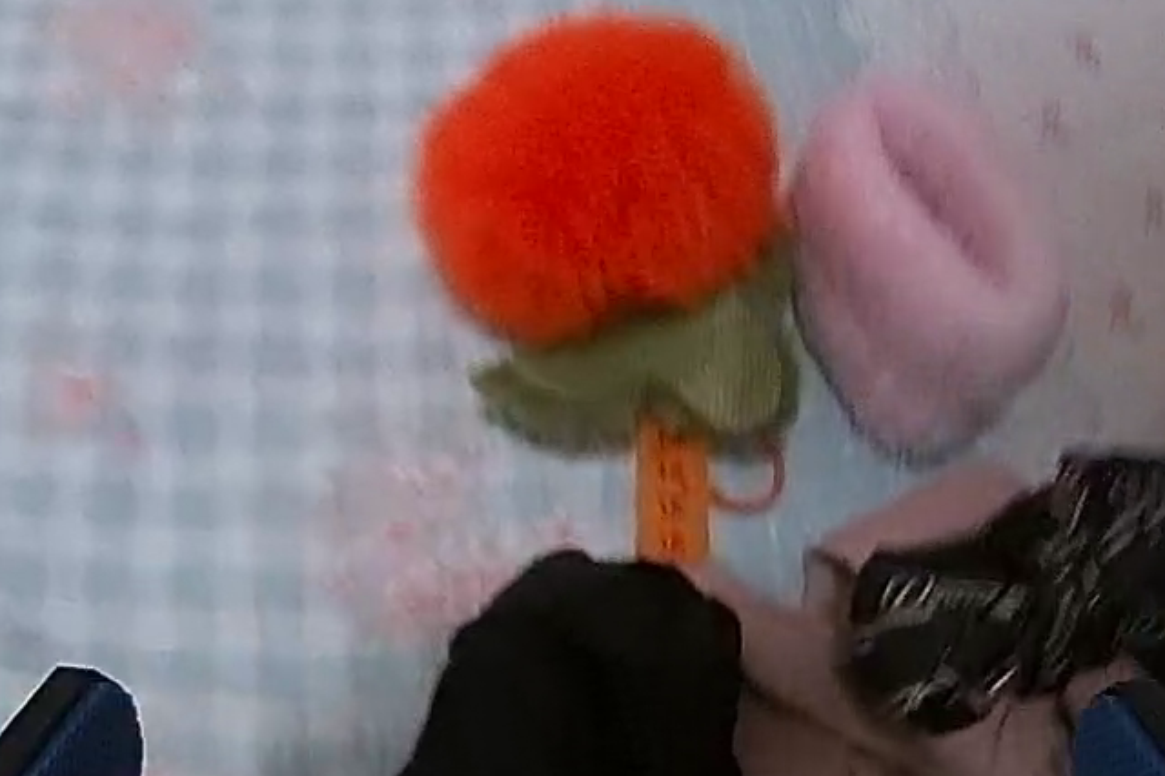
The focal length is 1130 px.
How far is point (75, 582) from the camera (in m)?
0.221
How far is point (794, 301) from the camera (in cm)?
26.1
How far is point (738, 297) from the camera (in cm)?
24.7
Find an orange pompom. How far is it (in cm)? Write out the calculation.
Pixel: (605, 175)
Opposite edges: (419, 222), (774, 119)
Size in the image = √((774 − 419)² + (222 − 119)²) = 370 px
Actual size ≈ 8.3 cm
Distance = focal length × actual size ÷ size in the image = 1130 × 8.3 ÷ 370 = 25.3 cm
